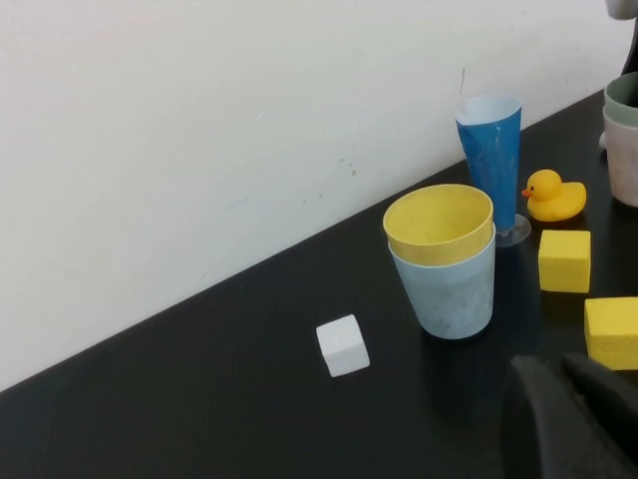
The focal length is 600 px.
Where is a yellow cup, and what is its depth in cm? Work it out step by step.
Location: (437, 225)
Edge pixels: (384, 225), (491, 225)
Size in the image = 491 − 384 = 107 px
True size ≈ 7.8 cm
Depth = focal length × true size / size in the image = 600 × 7.8 / 107 = 43.7 cm
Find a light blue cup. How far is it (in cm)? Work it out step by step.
Location: (451, 296)
Edge pixels: (407, 294), (494, 280)
Size in the image = √((494 − 407)² + (294 − 280)²) = 88 px
True size ≈ 6.7 cm
Depth = focal length × true size / size in the image = 600 × 6.7 / 88 = 45.7 cm
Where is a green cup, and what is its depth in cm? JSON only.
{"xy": [621, 92], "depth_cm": 56.1}
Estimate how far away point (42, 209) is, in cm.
53.4
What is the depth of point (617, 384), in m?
0.10
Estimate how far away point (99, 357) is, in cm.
60.3
